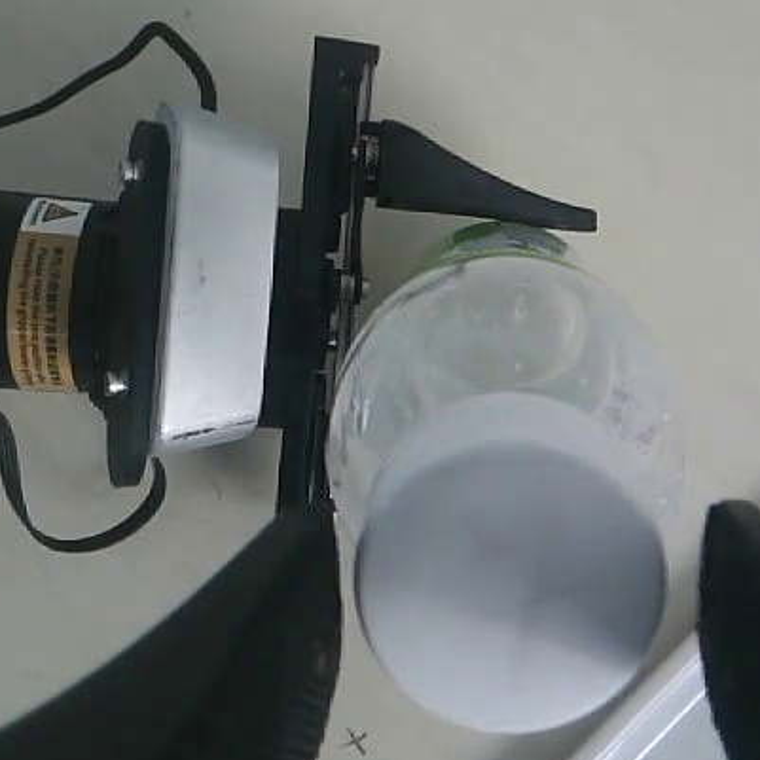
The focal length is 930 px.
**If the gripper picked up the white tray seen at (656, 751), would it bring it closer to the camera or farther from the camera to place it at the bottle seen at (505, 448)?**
closer

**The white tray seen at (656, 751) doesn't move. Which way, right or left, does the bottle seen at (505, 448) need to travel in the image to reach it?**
right

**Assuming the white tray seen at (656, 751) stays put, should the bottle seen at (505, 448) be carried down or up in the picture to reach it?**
down

